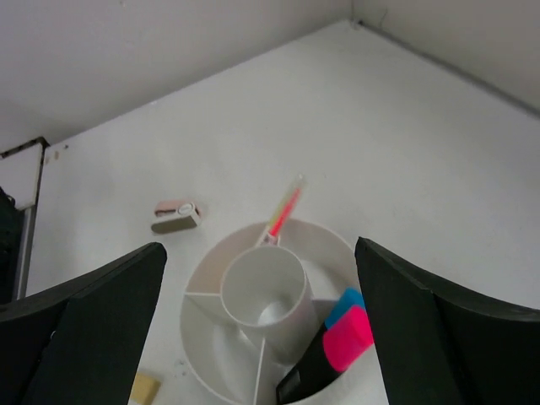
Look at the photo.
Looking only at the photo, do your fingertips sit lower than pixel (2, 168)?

yes

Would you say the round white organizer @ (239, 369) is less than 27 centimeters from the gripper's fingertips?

yes

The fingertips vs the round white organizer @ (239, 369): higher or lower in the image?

higher

